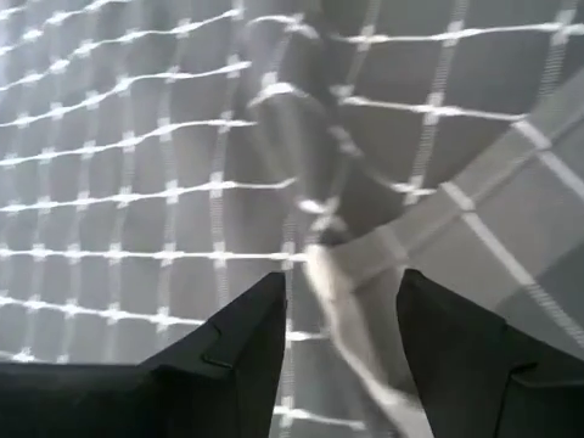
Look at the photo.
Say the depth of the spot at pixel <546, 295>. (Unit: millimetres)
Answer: 132
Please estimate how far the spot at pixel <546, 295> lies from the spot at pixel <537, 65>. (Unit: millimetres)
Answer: 82
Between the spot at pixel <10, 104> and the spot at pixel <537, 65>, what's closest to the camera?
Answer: spot at pixel <537, 65>
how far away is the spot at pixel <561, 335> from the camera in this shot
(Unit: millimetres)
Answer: 129
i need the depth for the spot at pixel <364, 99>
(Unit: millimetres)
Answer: 167
